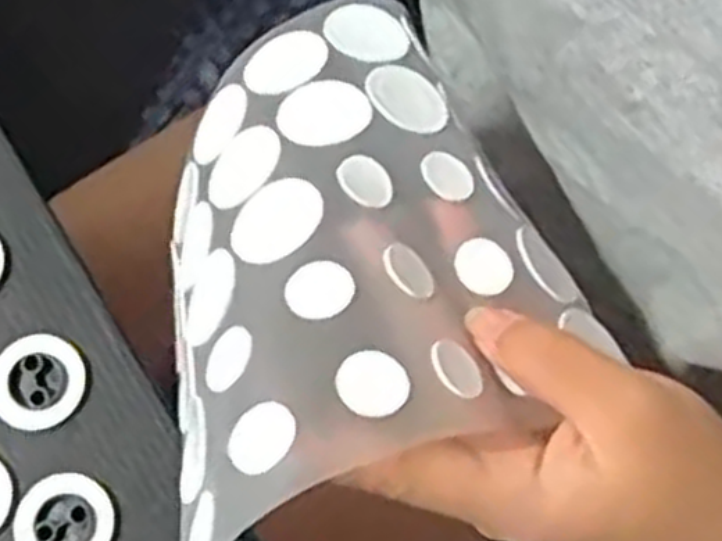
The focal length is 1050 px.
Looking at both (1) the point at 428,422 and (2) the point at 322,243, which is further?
(2) the point at 322,243

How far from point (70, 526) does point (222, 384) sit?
0.249 feet

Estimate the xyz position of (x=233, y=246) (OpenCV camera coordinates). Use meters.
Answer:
(-0.036, -0.007, 0.300)

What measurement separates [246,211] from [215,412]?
64mm

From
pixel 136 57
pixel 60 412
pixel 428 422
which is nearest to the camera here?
pixel 428 422

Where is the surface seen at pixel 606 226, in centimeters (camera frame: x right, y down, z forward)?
(8.7, -1.6, 37.1)

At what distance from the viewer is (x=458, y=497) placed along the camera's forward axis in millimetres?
268

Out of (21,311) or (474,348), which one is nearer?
(474,348)

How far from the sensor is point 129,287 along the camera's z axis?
0.561 meters

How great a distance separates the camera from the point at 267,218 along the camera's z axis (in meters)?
0.300

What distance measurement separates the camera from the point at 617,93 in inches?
12.10

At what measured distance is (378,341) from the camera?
10.65 inches

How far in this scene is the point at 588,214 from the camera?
1.253 feet

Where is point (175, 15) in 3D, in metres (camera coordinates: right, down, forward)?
(-0.182, -0.250, 1.024)

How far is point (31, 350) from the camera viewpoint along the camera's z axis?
1.065ft

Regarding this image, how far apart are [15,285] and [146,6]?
0.728 m

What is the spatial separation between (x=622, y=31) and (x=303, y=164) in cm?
10.0

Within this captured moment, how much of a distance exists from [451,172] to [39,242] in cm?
13.2

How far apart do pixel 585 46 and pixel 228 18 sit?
36.27 inches

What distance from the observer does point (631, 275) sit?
371mm

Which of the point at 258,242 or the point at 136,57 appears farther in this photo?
the point at 136,57

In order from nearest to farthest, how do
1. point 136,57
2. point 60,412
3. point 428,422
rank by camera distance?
point 428,422 < point 60,412 < point 136,57

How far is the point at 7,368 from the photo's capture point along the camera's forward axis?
32.3cm
